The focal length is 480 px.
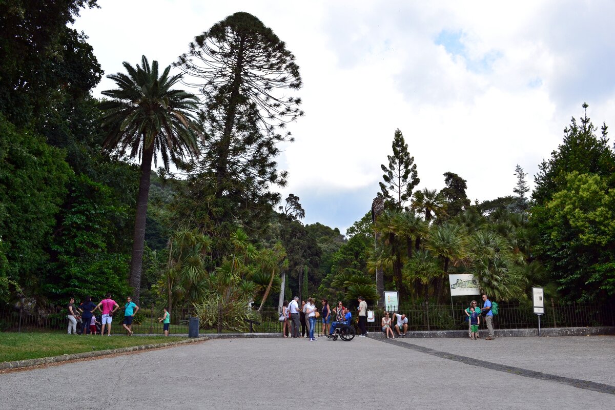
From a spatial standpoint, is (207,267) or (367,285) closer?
(367,285)

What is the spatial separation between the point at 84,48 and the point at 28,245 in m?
8.48

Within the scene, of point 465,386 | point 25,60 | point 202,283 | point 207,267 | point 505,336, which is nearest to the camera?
point 465,386

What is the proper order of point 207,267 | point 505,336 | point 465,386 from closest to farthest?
point 465,386 < point 505,336 < point 207,267

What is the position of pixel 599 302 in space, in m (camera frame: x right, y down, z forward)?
(13.02, 4.35, 21.33)

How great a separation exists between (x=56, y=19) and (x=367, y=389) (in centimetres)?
1349

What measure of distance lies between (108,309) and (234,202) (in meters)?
13.8

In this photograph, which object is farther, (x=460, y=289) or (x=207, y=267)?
(x=207, y=267)

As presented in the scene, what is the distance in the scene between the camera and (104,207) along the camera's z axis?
23.1 metres

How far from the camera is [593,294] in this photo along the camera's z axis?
21.1 metres

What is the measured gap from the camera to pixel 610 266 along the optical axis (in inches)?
772

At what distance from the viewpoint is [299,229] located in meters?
79.4

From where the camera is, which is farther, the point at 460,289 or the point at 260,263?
the point at 260,263

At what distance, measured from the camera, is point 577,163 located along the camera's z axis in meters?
26.1

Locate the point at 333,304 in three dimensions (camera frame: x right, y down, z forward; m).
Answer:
(3.43, 12.95, 62.22)

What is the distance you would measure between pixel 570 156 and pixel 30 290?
91.7ft

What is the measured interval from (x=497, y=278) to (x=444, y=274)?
9.74ft

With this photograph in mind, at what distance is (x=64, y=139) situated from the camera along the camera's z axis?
26766 millimetres

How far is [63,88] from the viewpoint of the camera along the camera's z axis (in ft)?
58.1

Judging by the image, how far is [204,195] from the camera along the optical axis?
29453mm

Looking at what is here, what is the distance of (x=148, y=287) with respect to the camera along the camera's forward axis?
57.5 meters

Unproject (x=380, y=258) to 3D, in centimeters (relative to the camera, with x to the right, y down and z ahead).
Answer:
(374, 272, 2455)

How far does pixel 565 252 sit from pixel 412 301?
24.0ft
